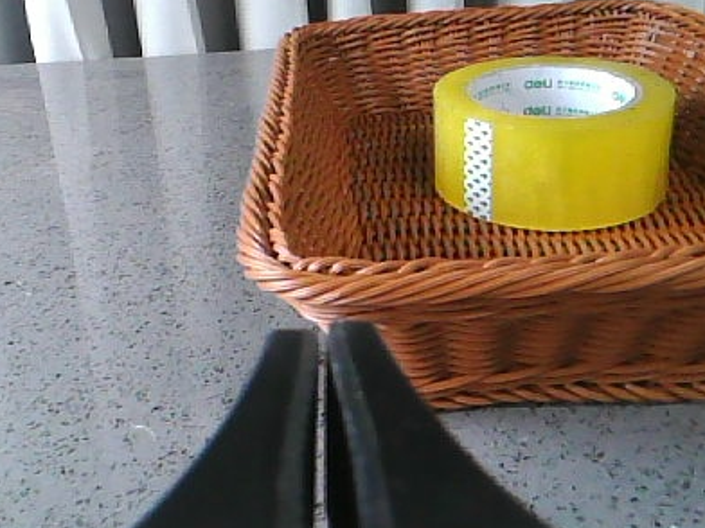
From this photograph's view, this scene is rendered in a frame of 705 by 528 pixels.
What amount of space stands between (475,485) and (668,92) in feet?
1.235

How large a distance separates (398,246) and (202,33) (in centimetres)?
42.7

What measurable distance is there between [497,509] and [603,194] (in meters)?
0.342

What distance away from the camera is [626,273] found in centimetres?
26.9

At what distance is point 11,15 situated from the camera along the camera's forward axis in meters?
0.767

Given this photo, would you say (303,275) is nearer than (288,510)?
No

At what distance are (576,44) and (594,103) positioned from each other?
0.114 m

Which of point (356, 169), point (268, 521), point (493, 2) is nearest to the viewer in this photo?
point (268, 521)

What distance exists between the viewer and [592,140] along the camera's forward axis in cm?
37.9

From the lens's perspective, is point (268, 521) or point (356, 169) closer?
point (268, 521)

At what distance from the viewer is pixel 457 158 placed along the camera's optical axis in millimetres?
418

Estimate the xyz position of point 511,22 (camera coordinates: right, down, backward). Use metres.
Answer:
(0.099, -0.149, -0.535)

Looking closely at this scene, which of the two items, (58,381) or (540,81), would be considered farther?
(540,81)

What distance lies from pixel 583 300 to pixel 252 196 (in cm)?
12.7

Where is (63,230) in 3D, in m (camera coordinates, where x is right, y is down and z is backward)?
(-0.153, -0.018, -0.468)

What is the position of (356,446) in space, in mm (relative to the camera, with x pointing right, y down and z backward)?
(0, 17, -86)

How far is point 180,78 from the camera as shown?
0.692 m

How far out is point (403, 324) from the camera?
0.283 m

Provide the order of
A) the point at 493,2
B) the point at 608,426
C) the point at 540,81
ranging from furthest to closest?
the point at 493,2 → the point at 540,81 → the point at 608,426

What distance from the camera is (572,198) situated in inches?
15.59

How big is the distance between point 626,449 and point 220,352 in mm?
157

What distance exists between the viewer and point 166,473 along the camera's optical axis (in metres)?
0.303

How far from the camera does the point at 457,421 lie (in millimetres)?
318
